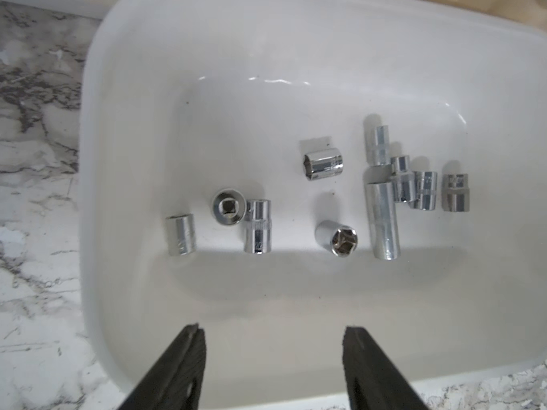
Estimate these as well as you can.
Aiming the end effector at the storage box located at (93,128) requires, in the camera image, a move up.
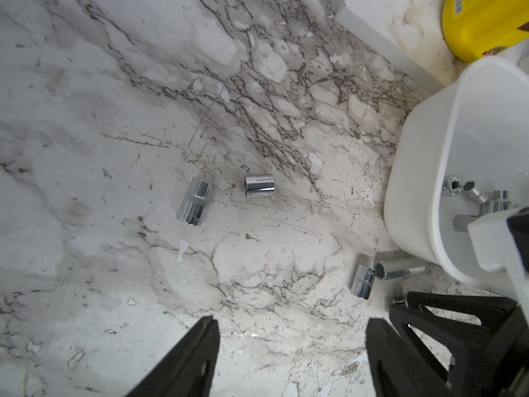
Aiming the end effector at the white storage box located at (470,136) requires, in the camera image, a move up.
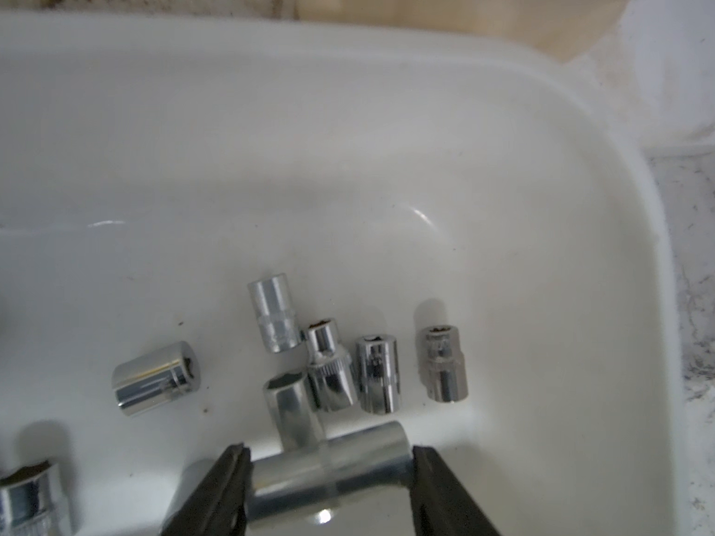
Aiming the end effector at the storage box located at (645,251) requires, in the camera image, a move up.
